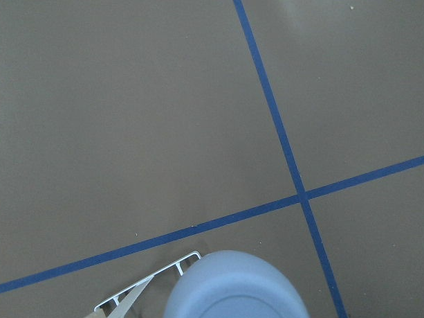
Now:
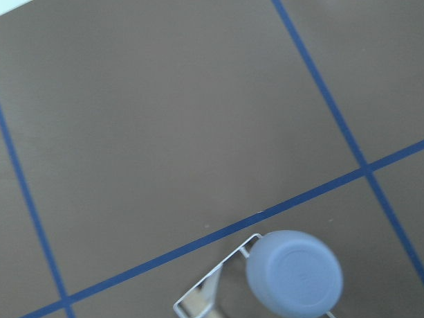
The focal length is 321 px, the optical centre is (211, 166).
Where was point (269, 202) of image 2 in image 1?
[204, 217]
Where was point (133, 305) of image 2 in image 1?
[51, 307]
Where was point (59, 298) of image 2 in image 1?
out of view
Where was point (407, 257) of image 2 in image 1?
[329, 287]
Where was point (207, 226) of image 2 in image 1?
[138, 234]
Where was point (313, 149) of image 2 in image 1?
[255, 169]
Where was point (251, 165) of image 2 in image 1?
[191, 178]
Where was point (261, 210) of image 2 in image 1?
[195, 225]
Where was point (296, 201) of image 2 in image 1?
[231, 220]
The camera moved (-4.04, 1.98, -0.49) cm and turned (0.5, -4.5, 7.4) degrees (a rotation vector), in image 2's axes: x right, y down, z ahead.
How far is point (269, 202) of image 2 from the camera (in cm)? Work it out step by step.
Match in image 1: (204, 217)
Lens distortion: small
Without the rotation = (204, 217) rotated by (-0.5, 4.5, -7.4) degrees = (236, 219)
Parallax in x = 236 - 269 = -33 px
Pixels from centre = 236 - 211 = 25 px
Depth = (focal length * move right - pixels from centre * move ahead) / parallax = (321 * (-4.04) - 25 * (-0.49)) / (-33) = (-1296.84 - (-12.25)) / (-33) = -1284.59 / (-33) = 38.9 cm
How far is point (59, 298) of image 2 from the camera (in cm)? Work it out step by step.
Match in image 1: out of view, so can't triangulate
Depth ~ 39.9 cm
